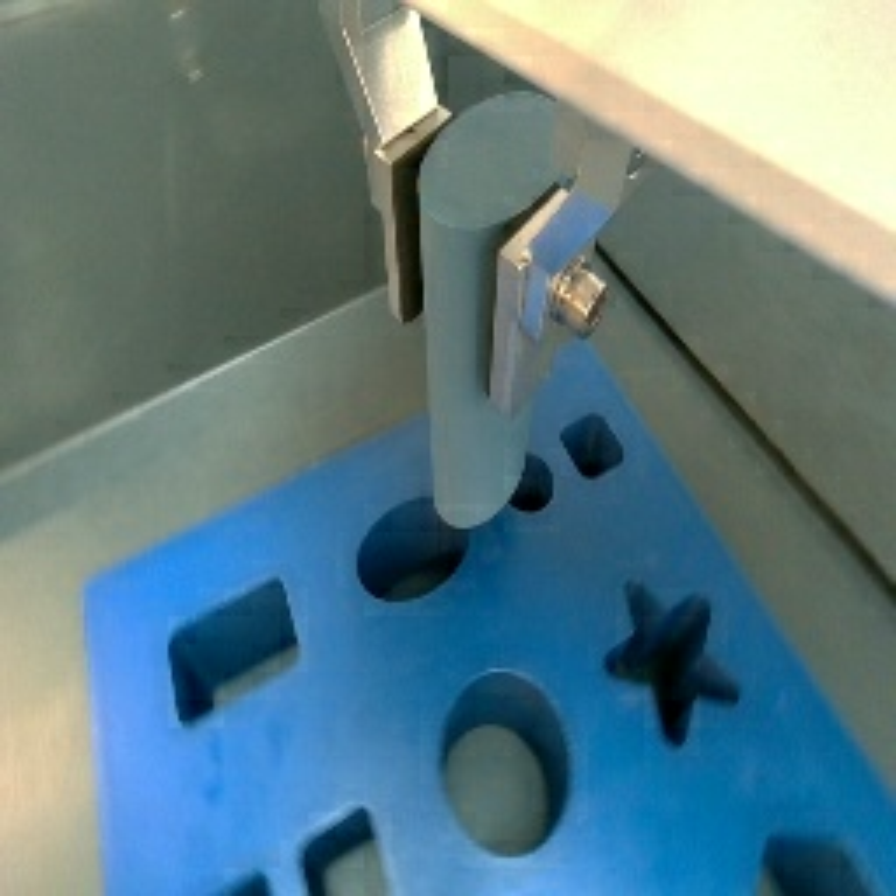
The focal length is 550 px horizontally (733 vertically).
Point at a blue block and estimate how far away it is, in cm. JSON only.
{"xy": [344, 743], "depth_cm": 18.1}
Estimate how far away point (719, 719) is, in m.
0.18
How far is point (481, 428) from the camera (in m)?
0.16
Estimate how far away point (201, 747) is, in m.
0.18
